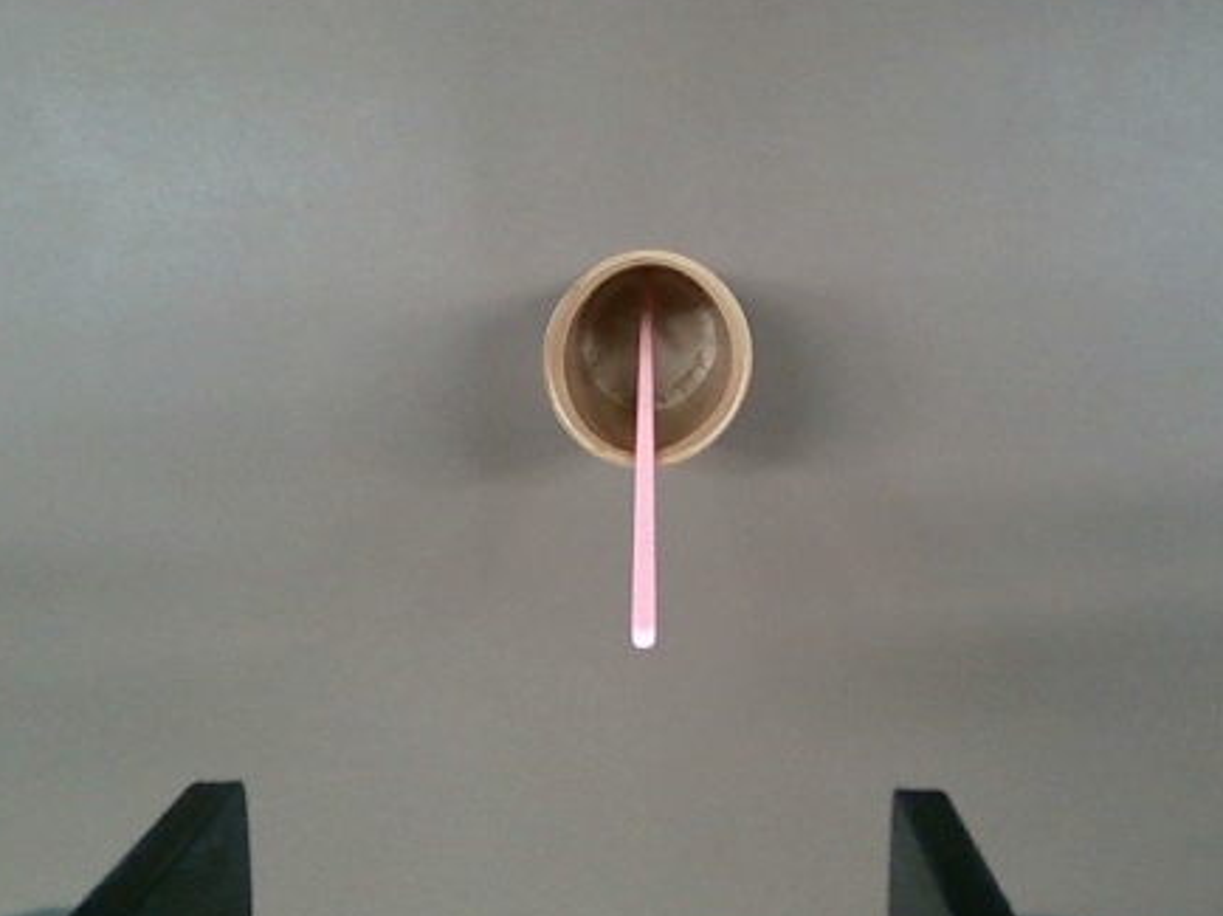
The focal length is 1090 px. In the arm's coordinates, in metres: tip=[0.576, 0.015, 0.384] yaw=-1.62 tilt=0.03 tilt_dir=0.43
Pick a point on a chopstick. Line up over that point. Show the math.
Chopstick: at (646, 483)
Spot straight below the gripper: (635, 468)
Error right in the picture ≈ 0.007 m
Error up in the picture ≈ 0.012 m
Picture right, in the arm's axes = (cos(yaw), sin(yaw)) = (cos(-1.62), sin(-1.62)) = (-0.049, -0.999)
Picture up, in the arm's axes = (-sin(yaw), cos(yaw)) = (0.999, -0.049)
Move = error right · picture right + error up · picture up = 0.007 · (-0.049, -0.999) + 0.012 · (0.999, -0.049) = (0.012, -0.008) m
Goal = tip + move = (0.576, 0.015) + (0.012, -0.008) = (0.588, 0.007) m
Distance to move = √(0.012² + (-0.008)²) = 0.014 m
Lined up before moving (within 0.02 m)? 0.014 < 0.02, so yes
